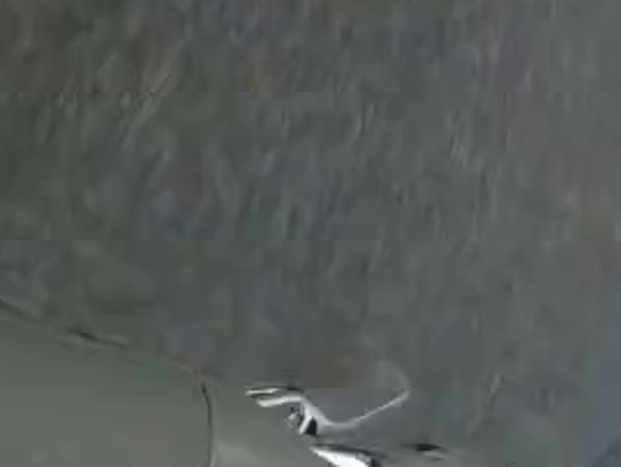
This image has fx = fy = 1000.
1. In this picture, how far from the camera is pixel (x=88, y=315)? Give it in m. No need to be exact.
About 1.03 meters.
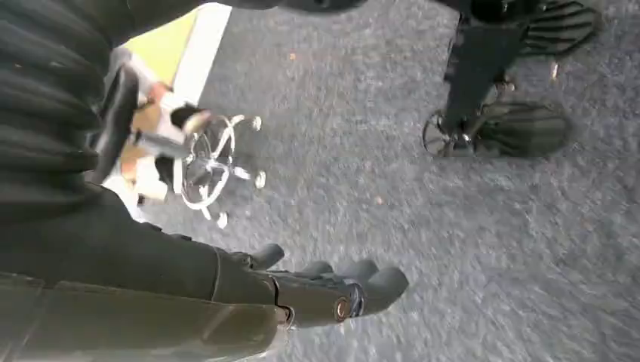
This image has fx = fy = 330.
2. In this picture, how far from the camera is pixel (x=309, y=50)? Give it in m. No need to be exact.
About 1.09 meters.
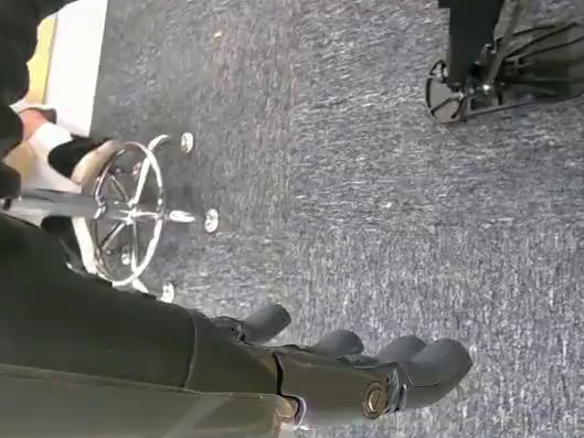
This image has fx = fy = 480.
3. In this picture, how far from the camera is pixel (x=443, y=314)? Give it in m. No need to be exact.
About 0.66 meters.
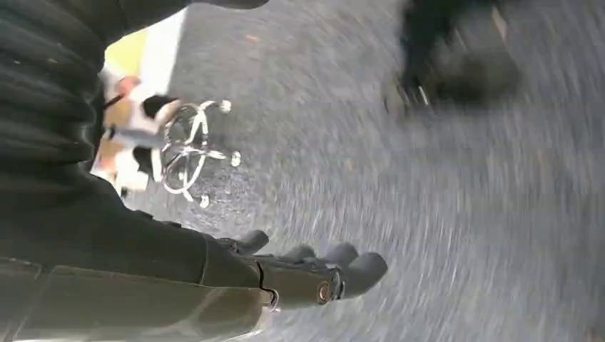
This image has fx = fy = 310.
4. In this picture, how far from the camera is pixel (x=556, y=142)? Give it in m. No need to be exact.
About 0.50 meters.
